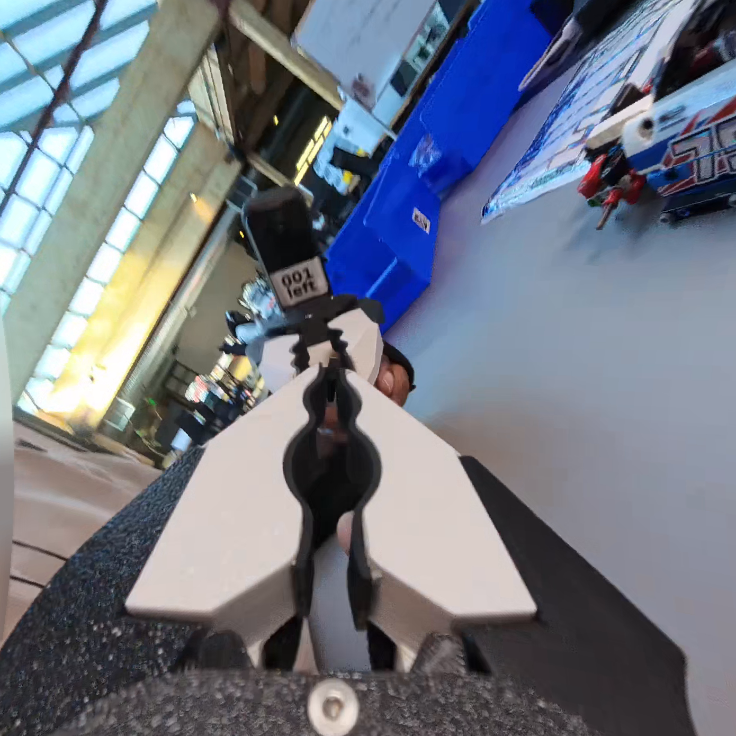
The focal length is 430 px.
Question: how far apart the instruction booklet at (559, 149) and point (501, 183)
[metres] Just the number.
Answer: 0.11

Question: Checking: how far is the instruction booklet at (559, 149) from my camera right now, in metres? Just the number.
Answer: 0.39

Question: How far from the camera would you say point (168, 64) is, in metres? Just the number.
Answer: 4.94

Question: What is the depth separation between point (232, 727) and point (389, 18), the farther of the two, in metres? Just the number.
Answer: 2.73

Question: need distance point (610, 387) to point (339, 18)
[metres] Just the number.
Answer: 3.27

